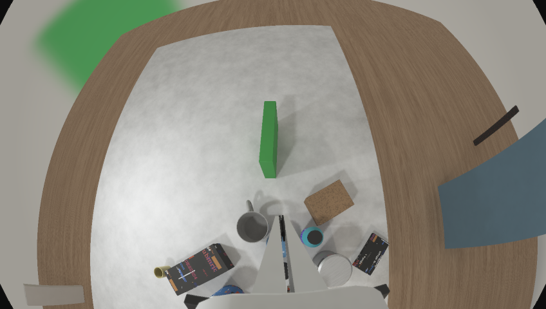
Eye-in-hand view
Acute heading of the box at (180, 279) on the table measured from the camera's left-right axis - 34°
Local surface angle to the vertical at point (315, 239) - 90°
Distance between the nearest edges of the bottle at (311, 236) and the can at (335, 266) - 0.026 m
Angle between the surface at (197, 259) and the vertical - 90°
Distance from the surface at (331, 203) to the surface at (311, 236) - 0.104 m
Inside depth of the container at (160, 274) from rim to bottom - 0.046 m
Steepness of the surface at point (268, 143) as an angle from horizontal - 0°
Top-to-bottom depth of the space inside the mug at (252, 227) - 0.064 m
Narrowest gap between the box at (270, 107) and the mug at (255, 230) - 0.077 m
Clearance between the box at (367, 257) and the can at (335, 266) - 0.036 m
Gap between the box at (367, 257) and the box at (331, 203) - 0.102 m
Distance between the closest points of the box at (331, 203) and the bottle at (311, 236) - 0.010 m
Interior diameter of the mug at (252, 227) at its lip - 0.070 m
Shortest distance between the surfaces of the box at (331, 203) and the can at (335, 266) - 0.067 m
